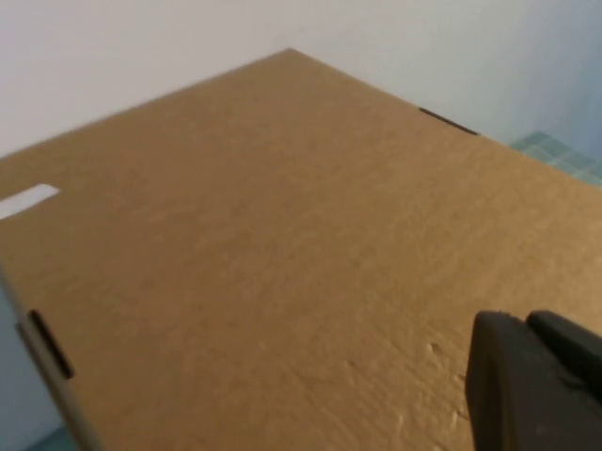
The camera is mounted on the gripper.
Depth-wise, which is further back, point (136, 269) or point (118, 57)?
Point (118, 57).
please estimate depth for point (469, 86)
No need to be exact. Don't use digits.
Seventy-eight centimetres.
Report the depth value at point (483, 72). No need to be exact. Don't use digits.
Seventy-nine centimetres.
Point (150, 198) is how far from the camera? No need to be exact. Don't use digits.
Thirty-five centimetres.
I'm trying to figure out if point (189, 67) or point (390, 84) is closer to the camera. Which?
Point (189, 67).
